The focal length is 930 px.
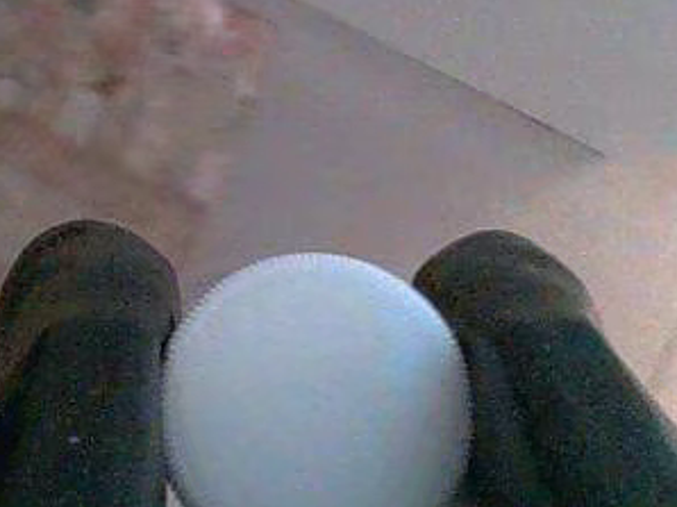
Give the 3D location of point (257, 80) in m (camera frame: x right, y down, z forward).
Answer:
(-0.056, -0.120, 0.639)

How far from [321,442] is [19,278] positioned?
36 millimetres

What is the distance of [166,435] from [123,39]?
1.907 ft

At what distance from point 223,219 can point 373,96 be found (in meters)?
0.135

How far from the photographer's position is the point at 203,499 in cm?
7.7

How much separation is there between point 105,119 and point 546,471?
591 millimetres

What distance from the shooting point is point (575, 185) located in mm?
683

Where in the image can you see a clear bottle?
(312, 478)

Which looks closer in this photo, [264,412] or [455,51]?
[264,412]

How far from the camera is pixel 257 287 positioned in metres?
0.084

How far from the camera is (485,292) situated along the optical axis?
0.087 meters

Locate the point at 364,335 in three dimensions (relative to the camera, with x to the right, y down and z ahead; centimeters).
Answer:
(0.2, 0.7, 8.1)

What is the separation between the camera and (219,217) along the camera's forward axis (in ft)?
2.110

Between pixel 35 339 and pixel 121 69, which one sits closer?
pixel 35 339

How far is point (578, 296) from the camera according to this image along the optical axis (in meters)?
0.088

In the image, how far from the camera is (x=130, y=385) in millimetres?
72

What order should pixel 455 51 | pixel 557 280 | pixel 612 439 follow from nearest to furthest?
1. pixel 612 439
2. pixel 557 280
3. pixel 455 51

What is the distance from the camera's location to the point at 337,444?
0.079m
